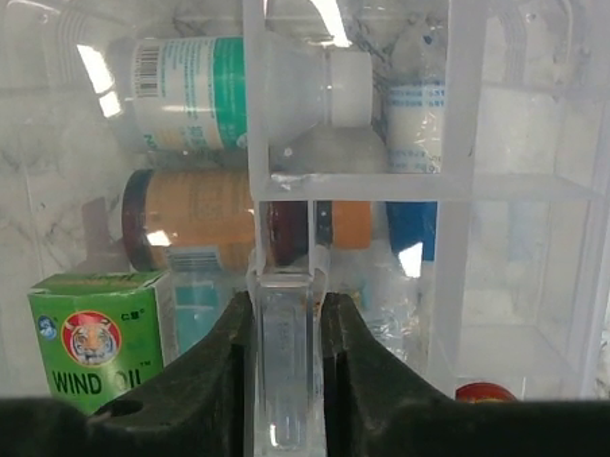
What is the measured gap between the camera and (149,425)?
0.207ft

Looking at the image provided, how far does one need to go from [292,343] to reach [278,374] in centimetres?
1.1

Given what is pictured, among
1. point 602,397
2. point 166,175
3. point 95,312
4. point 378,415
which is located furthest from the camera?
point 602,397

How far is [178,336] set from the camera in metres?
0.150

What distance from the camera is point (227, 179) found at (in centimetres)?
21.6

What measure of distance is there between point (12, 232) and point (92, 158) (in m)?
0.056

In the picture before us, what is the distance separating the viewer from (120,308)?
5.19 inches

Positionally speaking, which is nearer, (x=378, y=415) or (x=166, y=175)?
(x=378, y=415)

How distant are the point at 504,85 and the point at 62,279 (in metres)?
0.191

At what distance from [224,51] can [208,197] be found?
0.056 m

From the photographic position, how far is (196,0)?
22.4 centimetres

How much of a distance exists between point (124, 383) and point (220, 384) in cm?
6.0

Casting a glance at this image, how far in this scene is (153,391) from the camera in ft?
0.264

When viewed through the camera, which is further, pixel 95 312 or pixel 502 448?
pixel 95 312

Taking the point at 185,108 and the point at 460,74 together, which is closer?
the point at 460,74

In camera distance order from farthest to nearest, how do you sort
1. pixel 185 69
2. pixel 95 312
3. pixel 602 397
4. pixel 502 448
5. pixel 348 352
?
pixel 602 397 > pixel 185 69 > pixel 95 312 > pixel 348 352 > pixel 502 448

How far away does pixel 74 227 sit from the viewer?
0.259 m

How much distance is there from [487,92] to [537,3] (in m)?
0.041

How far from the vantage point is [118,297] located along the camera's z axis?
13.1 centimetres

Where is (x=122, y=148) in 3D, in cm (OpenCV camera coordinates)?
(-8.4, -3.7, 24.7)

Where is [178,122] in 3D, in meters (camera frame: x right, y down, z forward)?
(-0.046, -0.039, 0.196)

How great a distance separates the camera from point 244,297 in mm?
137

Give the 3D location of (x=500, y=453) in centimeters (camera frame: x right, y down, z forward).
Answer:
(1.2, 1.4, 3.2)
